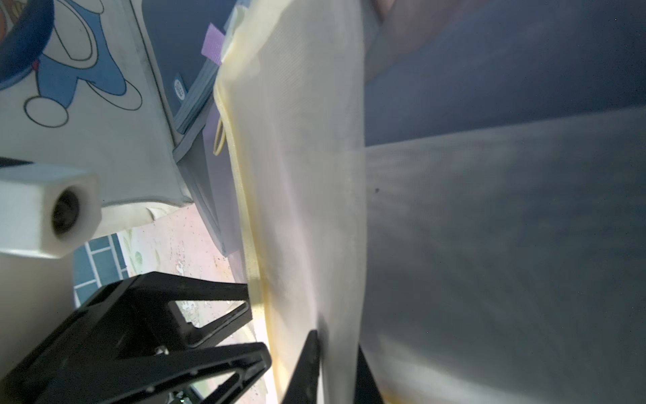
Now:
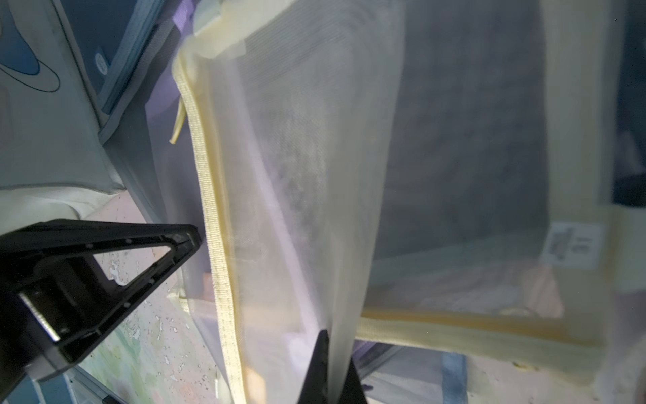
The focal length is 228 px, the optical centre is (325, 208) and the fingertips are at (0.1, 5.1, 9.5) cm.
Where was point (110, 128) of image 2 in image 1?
[184, 148]
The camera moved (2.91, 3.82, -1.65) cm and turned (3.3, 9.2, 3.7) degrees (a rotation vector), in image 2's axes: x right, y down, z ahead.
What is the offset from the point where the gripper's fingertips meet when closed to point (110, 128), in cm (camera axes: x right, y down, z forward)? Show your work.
Match in image 1: (184, 148)
Lens distortion: small
Corrected for the turn = (184, 148) rotated by (-3.3, -9.2, -3.7) degrees = (126, 167)
Parallax in y = 167 - 128 = 39 px
Pixels from centre = 167 - 208 = -41 px
Depth = (focal length · move down - pixels from centre · move ahead) / parallax = (228 · 3.82 - (-41) · (-1.65)) / 39 = (870.96 - 67.65) / 39 = 803.31 / 39 = 20.6 cm
Right of the camera ≈ -19.5 cm
Down from the camera ≈ -6.7 cm
From the fingertips = (right, down, depth) - fingertips = (-19.5, -6.7, 20.6) - (0.1, 5.1, 9.5) = (-19.6, -11.8, 11.1) cm
Between the fingers? no
